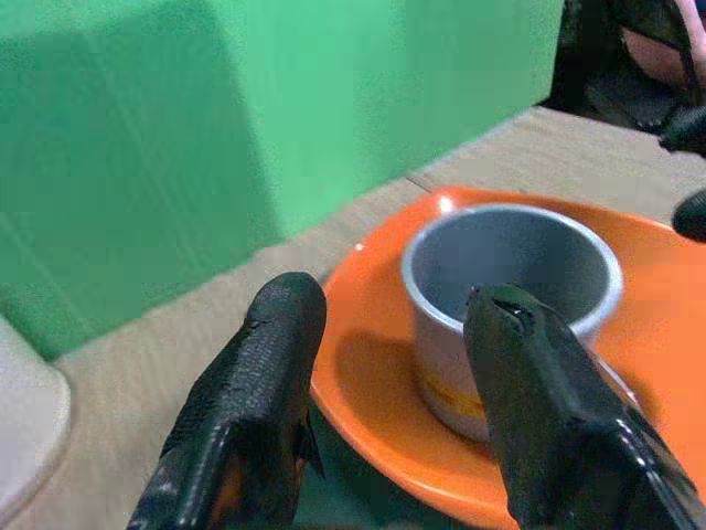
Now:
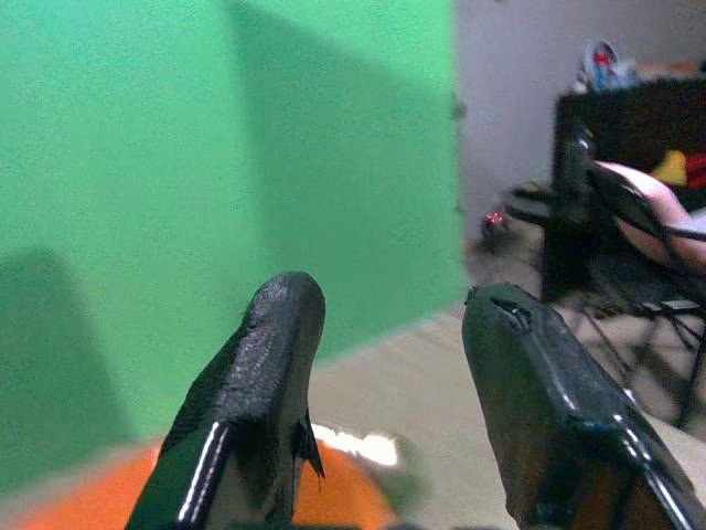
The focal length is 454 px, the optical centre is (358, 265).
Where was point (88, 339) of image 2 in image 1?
[244, 121]
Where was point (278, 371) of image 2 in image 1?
on the gripper
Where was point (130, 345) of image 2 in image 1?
[283, 130]
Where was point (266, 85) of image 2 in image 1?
out of view
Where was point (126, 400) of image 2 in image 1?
[277, 196]
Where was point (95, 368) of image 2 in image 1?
[250, 157]
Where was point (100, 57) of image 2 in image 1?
out of view
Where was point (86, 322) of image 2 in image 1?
[242, 99]
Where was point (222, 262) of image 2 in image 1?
[370, 27]
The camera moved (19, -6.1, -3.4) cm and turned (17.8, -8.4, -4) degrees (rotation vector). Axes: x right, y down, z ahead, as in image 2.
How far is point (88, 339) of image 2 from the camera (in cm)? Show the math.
Match in image 1: (244, 121)
Lens distortion: small
Corrected for the turn = (244, 121) rotated by (-17.8, 8.4, 4) degrees = (322, 264)
Shift in x = 322 - 88 = 234 px
Pixels from centre = 322 - 358 = -36 px
Depth = (focal length * move right - pixels from centre * move ahead) / shift = (454 * 19 - (-36) * (-3.4)) / 234 = (8626 - 122.4) / 234 = 8503.6 / 234 = 36.3 cm
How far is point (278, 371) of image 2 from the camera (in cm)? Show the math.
Match in image 1: it moves with the camera, so can't triangulate
Depth: about 6.6 cm
